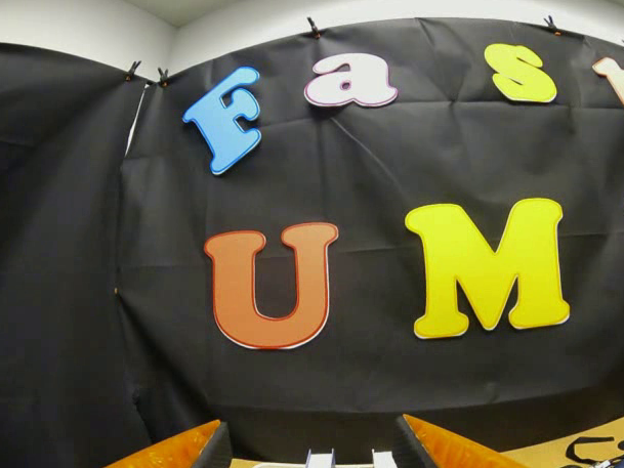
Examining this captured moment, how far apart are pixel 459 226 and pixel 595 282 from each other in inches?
13.68

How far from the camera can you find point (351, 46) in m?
0.768

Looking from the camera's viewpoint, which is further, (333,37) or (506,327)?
(333,37)

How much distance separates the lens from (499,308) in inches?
21.97

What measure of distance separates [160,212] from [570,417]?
3.696 feet

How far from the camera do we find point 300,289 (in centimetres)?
63.7

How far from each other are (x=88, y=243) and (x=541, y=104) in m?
1.156

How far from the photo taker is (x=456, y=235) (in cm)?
59.4

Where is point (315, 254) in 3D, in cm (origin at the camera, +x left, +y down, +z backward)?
(-0.6, 4.5, -64.3)

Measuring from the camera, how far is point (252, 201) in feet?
2.297

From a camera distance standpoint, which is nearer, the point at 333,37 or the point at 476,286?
the point at 476,286

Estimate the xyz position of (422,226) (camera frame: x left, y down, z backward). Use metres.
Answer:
(-0.213, -0.020, -0.609)

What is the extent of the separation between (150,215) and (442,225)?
655 millimetres

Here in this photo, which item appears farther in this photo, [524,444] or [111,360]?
[111,360]

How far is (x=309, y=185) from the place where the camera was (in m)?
0.681

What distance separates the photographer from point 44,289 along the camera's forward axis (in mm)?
545

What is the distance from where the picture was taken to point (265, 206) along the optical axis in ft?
2.267

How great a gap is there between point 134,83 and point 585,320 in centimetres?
141.8

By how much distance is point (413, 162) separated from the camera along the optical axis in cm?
64.0

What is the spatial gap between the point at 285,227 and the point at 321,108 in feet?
1.095

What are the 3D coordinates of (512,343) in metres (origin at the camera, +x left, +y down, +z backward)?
(-0.411, 0.237, -0.540)
